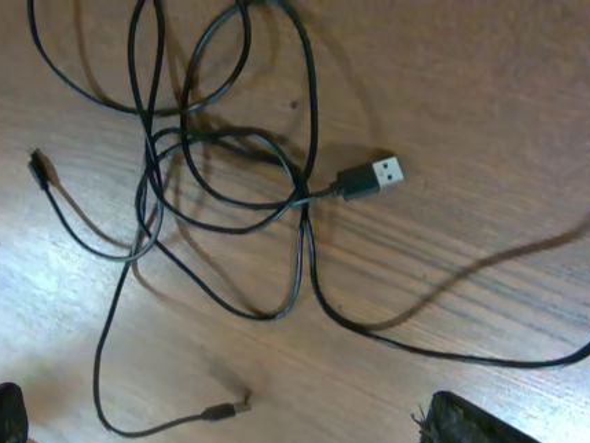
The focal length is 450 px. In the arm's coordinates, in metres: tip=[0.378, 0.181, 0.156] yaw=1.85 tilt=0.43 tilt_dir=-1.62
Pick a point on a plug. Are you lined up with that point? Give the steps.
Plug: at (363, 179)
Where the gripper would land: (355, 231)
Error right in the picture ≈ 0.003 m
Error up in the picture ≈ 0.029 m
Picture right, in the arm's axes = (cos(yaw), sin(yaw)) = (cos(1.85), sin(1.85)) = (-0.276, 0.961)
Picture up, in the arm's axes = (-sin(yaw), cos(yaw)) = (-0.961, -0.276)
Move = error right × picture right + error up × picture up = 0.003 × (-0.276, 0.961) + 0.029 × (-0.961, -0.276) = (-0.029, -0.005) m
New position = tip + move = (0.378, 0.181) + (-0.029, -0.005) = (0.349, 0.176) m
Distance to move = √((-0.029)² + (-0.005)²) = 0.029 m
Lined up (within 0.02 m)? 0.029 ≥ 0.02, so no
